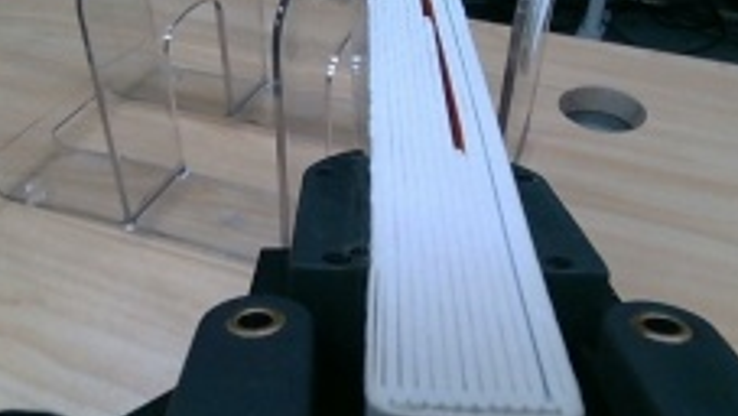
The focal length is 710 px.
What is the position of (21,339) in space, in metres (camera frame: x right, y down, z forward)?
(-0.139, 0.053, 0.279)

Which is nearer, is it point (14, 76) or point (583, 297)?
point (583, 297)

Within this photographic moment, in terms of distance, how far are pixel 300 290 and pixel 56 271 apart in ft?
0.860

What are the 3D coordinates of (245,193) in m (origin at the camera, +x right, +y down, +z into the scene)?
(-0.060, -0.007, 0.344)

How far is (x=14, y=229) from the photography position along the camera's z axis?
0.327 meters

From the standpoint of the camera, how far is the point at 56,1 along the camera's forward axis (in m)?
0.350

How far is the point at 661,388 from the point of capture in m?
0.065

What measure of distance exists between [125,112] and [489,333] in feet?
0.842

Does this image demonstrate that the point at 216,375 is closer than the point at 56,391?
Yes

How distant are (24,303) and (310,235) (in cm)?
25.1

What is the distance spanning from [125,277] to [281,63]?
128 mm

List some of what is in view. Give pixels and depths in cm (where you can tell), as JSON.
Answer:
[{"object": "book", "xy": [437, 144], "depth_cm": 9.5}, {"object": "clear plastic file rack", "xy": [164, 47]}]

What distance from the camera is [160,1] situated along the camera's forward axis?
30.1 centimetres

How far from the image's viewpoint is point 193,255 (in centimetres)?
31.7

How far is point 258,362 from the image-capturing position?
6.7 centimetres

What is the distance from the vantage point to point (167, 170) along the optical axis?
337 millimetres

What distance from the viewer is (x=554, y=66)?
0.448 meters

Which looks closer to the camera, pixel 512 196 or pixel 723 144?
pixel 512 196
